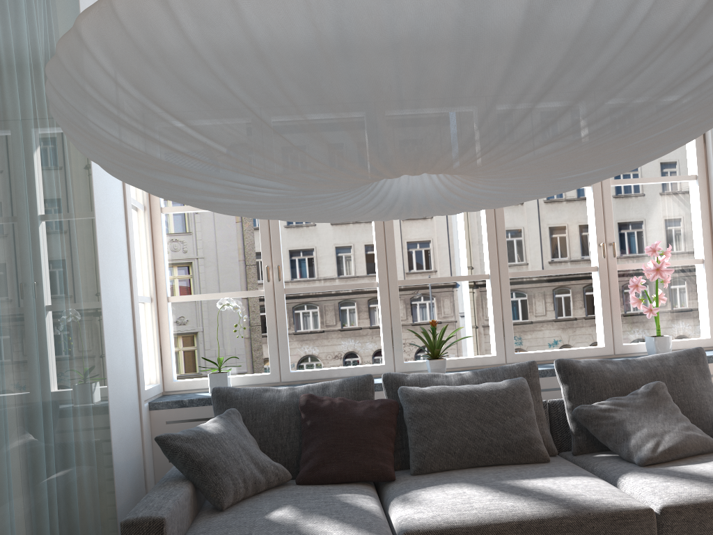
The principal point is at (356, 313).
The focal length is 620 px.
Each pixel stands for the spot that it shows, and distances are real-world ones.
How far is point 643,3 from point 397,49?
309 millimetres

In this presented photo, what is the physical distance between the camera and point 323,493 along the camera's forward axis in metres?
2.63

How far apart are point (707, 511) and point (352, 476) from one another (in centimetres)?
140

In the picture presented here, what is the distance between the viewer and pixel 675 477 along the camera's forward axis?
98.8 inches

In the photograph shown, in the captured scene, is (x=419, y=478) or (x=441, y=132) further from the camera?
(x=419, y=478)

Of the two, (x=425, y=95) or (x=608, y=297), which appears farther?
(x=608, y=297)

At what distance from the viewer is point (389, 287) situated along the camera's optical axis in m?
3.73

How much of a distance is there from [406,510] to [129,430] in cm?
141

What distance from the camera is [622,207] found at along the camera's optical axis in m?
49.1

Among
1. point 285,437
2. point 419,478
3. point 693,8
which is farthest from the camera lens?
point 285,437

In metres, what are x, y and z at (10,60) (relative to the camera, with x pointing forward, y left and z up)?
(1.99, 1.12, 0.82)

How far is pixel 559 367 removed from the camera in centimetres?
321

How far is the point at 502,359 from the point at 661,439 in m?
1.15

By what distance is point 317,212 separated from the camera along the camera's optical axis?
1498 mm

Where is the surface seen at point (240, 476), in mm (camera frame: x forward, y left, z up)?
(2612, 492, -691)

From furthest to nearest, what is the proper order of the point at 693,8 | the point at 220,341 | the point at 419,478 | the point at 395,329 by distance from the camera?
the point at 220,341 > the point at 395,329 > the point at 419,478 > the point at 693,8

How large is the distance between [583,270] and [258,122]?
3293 millimetres

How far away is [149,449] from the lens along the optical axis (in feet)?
10.7

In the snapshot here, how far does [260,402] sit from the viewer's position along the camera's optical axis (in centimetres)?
304

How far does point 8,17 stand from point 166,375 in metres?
2.10

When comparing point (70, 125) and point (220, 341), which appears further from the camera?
point (220, 341)

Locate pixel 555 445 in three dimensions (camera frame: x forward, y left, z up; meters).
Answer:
(3.22, -1.04, -0.69)

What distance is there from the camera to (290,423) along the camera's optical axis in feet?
9.78
